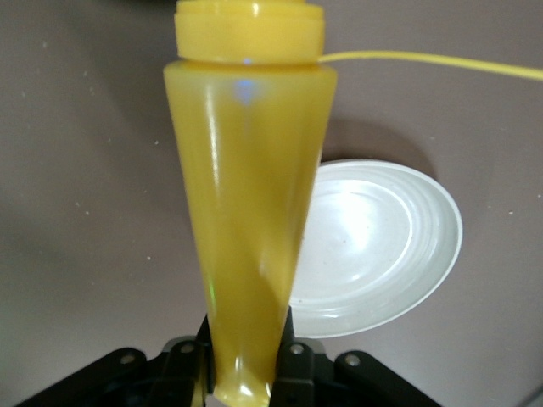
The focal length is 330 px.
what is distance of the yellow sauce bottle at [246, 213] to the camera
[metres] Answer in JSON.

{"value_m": 0.07}

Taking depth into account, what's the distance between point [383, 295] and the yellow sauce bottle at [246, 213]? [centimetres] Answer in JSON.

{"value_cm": 28}

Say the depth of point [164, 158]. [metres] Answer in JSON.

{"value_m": 0.22}

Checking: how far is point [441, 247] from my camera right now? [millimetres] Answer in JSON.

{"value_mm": 273}

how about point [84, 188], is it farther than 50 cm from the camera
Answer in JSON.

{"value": false}

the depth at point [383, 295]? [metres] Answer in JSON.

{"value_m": 0.32}

